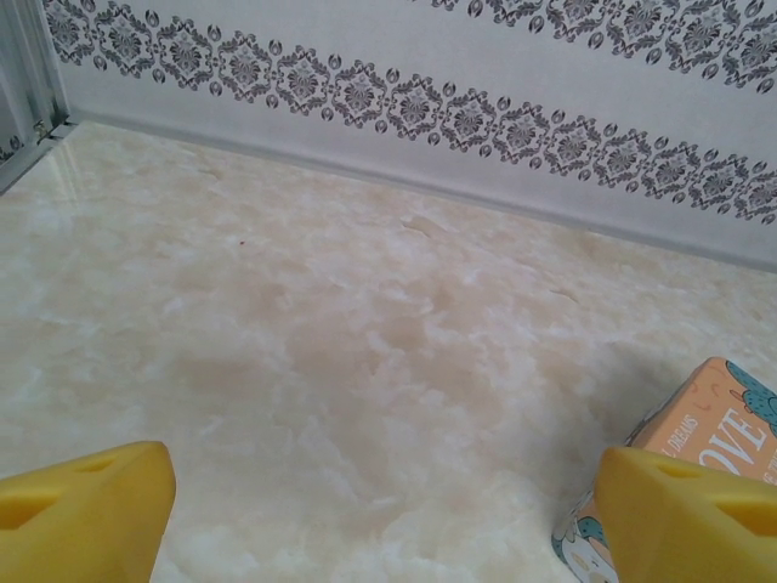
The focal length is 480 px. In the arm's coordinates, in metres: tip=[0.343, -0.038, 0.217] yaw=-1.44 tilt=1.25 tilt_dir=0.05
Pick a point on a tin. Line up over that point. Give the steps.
Tin: at (721, 419)
Going straight down, the gripper lands: below the image
Gap right in the image ≈ 0.246 m
Gap up in the image ≈ 0.116 m
Image right, in the arm's axes = (cos(yaw), sin(yaw)) = (cos(-1.44), sin(-1.44)) = (0.130, -0.991)
Image up, in the arm's axes = (-sin(yaw), cos(yaw)) = (0.991, 0.130)
Move = gap right · image right + gap up · image up = 0.246 · (0.130, -0.991) + 0.116 · (0.991, 0.130) = (0.147, -0.229) m
Goal = tip + move = (0.343, -0.038) + (0.147, -0.229) = (0.490, -0.267) m
Length of the move = √(0.147² + (-0.229)²) = 0.272 m
Lined up before the move (within 0.02 m)? 0.272 ≥ 0.02, so no
